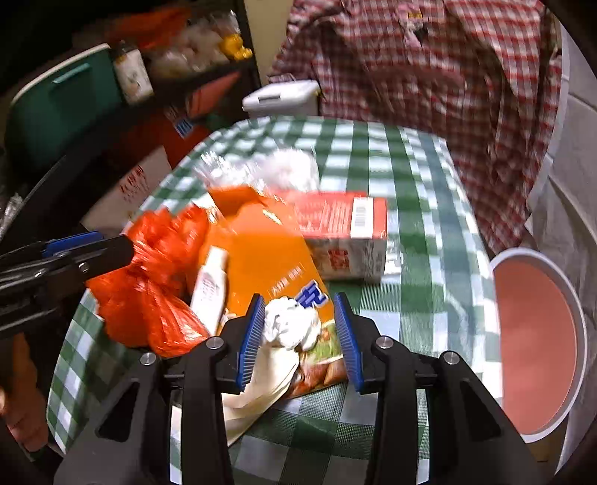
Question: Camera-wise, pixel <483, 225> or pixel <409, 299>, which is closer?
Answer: pixel <409, 299>

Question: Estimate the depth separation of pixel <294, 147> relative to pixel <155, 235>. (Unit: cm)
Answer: 17.2

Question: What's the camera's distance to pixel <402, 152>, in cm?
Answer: 31.0

